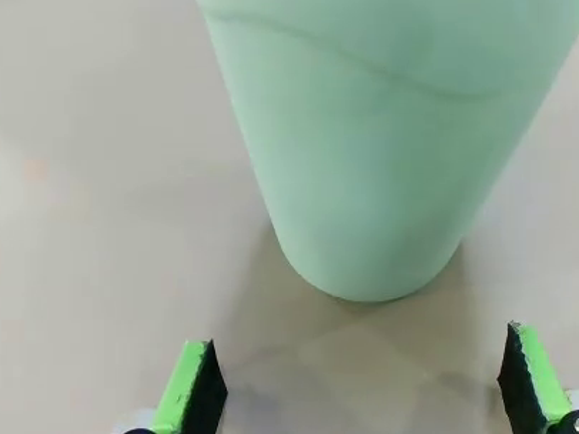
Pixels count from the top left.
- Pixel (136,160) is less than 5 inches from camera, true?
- No.
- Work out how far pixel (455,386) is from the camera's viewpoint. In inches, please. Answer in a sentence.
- It's 6.0 inches away.
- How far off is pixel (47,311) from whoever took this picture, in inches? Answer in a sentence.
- It's 6.8 inches away.
